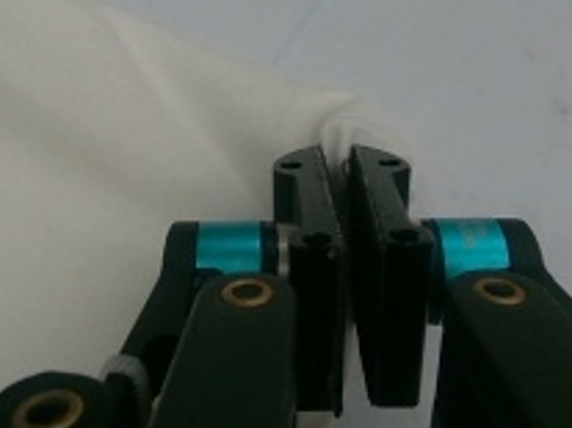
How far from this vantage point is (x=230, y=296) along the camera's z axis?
0.240 ft

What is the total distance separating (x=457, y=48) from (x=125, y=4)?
3.07 inches

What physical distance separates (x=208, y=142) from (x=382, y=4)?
64 millimetres

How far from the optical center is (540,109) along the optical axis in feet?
0.442

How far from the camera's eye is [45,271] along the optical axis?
0.106 m

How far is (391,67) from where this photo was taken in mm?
137

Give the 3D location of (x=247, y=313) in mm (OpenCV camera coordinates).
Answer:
(-4, 12, 70)

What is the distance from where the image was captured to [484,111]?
0.133m

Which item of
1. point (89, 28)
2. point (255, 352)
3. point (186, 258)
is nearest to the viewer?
point (255, 352)

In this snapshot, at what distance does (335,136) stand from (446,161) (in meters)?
0.026

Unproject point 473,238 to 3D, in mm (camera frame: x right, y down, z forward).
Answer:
(27, 3, 85)

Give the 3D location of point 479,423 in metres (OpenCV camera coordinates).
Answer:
(0.022, 0.023, 0.068)

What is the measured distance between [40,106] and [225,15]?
0.047 metres

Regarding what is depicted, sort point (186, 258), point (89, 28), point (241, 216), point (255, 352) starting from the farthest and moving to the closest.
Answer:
point (89, 28) > point (241, 216) > point (186, 258) > point (255, 352)

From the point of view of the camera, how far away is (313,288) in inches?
3.27

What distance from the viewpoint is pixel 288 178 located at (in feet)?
0.322

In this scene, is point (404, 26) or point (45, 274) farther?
point (404, 26)

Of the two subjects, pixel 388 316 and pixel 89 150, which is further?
pixel 89 150

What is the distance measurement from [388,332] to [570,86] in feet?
0.291

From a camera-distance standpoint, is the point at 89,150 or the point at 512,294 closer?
the point at 512,294

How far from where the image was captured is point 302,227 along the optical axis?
0.282 feet

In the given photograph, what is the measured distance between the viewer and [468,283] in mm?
76

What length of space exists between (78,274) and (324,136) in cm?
5.2
